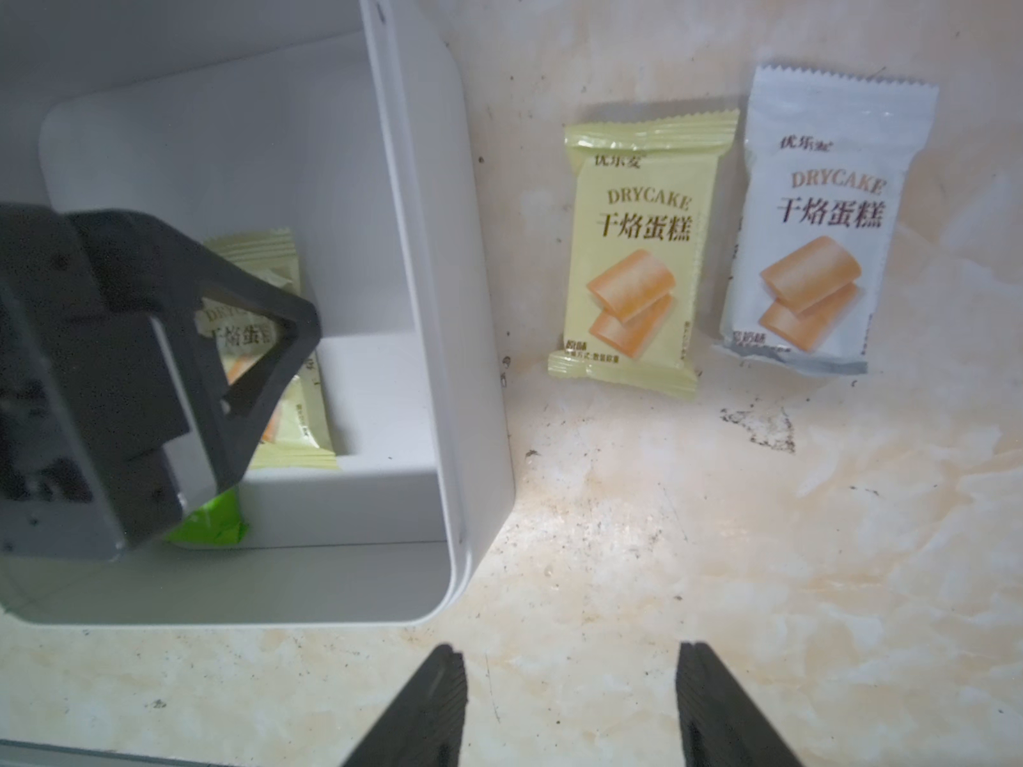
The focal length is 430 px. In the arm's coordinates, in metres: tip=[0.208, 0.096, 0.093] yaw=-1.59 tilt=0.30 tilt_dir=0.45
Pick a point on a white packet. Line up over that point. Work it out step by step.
White packet: pixel (835, 134)
Going straight down, the gripper lands at: (604, 490)
Error right in the image ≈ 0.070 m
Error up in the image ≈ 0.118 m
Image right, in the arm's axes = (cos(yaw), sin(yaw)) = (cos(-1.59), sin(-1.59)) = (-0.019, -1.000)
Image up, in the arm's axes = (-sin(yaw), cos(yaw)) = (1.000, -0.019)
Move = error right × image right + error up × image up = 0.070 × (-0.019, -1.000) + 0.118 × (1.000, -0.019) = (0.117, -0.072) m
Target = tip + move = (0.208, 0.096) + (0.117, -0.072) = (0.325, 0.024) m
Length of the move = √(0.117² + (-0.072)²) = 0.137 m
Already lined up (within 0.02 m)? 0.137 ≥ 0.02, so no
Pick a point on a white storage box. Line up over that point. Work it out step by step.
White storage box: pixel (200, 113)
Going straight down, the gripper lands at: (604, 490)
Error right in the image ≈ -0.155 m
Error up in the image ≈ 0.135 m
Image right, in the arm's axes = (cos(yaw), sin(yaw)) = (cos(-1.59), sin(-1.59)) = (-0.019, -1.000)
Image up, in the arm's axes = (-sin(yaw), cos(yaw)) = (1.000, -0.019)
Move = error right × image right + error up × image up = -0.155 × (-0.019, -1.000) + 0.135 × (1.000, -0.019) = (0.138, 0.152) m
Target = tip + move = (0.208, 0.096) + (0.138, 0.152) = (0.346, 0.248) m
Length of the move = √(0.138² + 0.152²) = 0.205 m
Already lined up (within 0.02 m)? 0.205 ≥ 0.02, so no
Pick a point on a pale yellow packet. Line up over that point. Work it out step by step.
Pale yellow packet: pixel (643, 166)
Going straight down, the gripper lands at: (604, 490)
Error right in the image ≈ 0.012 m
Error up in the image ≈ 0.110 m
Image right, in the arm's axes = (cos(yaw), sin(yaw)) = (cos(-1.59), sin(-1.59)) = (-0.019, -1.000)
Image up, in the arm's axes = (-sin(yaw), cos(yaw)) = (1.000, -0.019)
Move = error right × image right + error up × image up = 0.012 × (-0.019, -1.000) + 0.110 × (1.000, -0.019) = (0.110, -0.014) m
Target = tip + move = (0.208, 0.096) + (0.110, -0.014) = (0.318, 0.082) m
Length of the move = √(0.110² + (-0.014)²) = 0.111 m
Already lined up (within 0.02 m)? 0.111 ≥ 0.02, so no
